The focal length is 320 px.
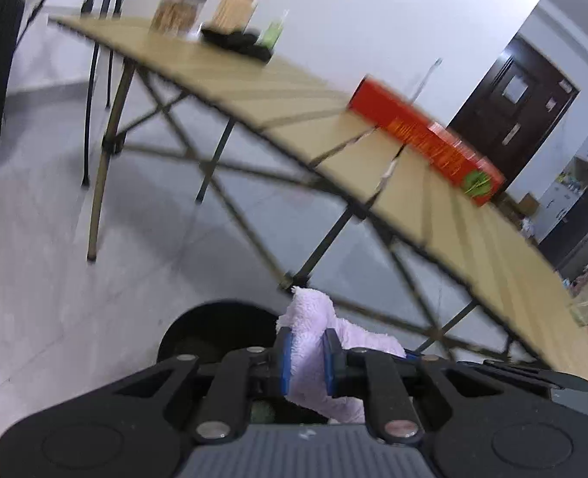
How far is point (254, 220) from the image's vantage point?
1.056 metres

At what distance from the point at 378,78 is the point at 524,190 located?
2.996m

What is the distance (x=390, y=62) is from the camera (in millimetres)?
1548

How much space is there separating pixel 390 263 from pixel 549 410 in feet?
4.190

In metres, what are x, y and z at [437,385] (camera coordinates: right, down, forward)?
(0.039, 0.039, 0.074)

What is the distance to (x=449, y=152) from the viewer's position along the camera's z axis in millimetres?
535

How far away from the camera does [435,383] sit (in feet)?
0.247

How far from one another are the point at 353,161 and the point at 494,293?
20.2 centimetres

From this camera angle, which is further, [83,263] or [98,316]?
[83,263]

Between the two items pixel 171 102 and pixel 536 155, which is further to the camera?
pixel 536 155

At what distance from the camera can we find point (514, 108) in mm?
2998

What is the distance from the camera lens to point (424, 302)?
357 mm

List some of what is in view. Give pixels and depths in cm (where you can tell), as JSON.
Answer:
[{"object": "red cardboard box", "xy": [427, 145], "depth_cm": 54.7}, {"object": "slatted wooden folding table", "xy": [354, 141]}, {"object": "round black trash bin", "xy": [212, 335], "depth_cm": 44.3}, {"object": "fluffy lilac cloth", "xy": [311, 348], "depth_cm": 13.4}]

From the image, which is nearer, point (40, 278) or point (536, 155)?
point (40, 278)

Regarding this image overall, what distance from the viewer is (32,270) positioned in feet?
1.741

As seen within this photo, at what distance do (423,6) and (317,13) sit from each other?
2.037 feet

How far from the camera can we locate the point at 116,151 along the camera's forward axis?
0.471 meters

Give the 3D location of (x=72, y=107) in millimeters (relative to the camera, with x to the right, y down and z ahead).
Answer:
(-934, -567, 1033)
